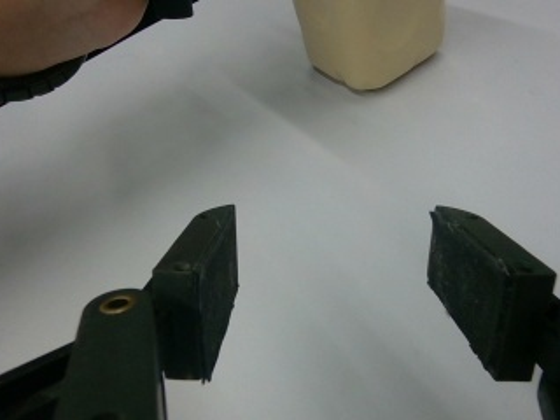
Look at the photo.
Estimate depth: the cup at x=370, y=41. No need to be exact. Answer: 22 cm.
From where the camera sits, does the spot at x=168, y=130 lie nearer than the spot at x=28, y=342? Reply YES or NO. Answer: NO.
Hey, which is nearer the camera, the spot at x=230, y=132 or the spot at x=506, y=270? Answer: The spot at x=506, y=270.
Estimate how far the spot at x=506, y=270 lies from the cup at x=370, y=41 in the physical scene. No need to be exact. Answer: 19 cm.
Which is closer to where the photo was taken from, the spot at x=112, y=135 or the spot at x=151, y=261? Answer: The spot at x=151, y=261.
